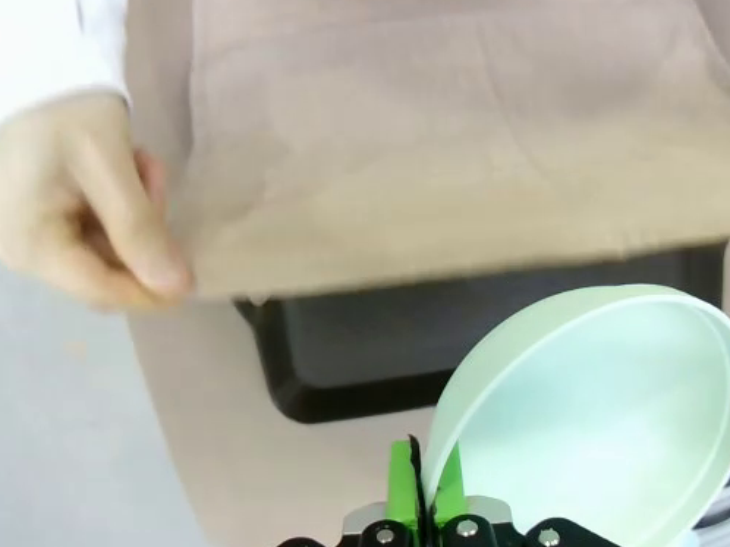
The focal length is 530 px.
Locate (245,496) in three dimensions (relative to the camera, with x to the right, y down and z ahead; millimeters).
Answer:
(-114, 209, 464)

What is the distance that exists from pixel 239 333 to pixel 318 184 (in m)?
0.135

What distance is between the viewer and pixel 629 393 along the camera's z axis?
163mm

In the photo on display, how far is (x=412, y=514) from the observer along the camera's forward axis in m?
0.108

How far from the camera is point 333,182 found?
38.9 cm

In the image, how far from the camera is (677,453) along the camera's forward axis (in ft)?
0.549

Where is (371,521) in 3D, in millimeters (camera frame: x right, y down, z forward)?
(1, 54, 108)

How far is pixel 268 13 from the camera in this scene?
0.362 meters

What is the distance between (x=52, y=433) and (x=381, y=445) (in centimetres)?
134.0

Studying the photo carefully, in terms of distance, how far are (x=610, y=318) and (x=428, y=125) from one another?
277 mm

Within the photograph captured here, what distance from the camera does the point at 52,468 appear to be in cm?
137.6

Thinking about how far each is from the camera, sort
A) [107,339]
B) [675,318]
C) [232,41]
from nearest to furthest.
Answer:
[675,318] < [232,41] < [107,339]

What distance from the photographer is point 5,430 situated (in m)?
1.333

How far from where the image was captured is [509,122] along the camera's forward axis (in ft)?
1.301

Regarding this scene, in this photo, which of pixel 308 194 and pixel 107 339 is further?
pixel 107 339

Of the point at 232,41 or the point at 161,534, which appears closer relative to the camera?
the point at 232,41

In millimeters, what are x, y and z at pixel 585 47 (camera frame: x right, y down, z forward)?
(183, -190, 392)

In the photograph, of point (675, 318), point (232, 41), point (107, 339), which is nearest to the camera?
point (675, 318)

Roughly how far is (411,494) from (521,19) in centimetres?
38.2

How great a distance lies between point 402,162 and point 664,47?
277mm

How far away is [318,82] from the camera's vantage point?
37.8 centimetres

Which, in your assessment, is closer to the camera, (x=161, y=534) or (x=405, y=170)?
(x=405, y=170)

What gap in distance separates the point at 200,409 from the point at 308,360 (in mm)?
105
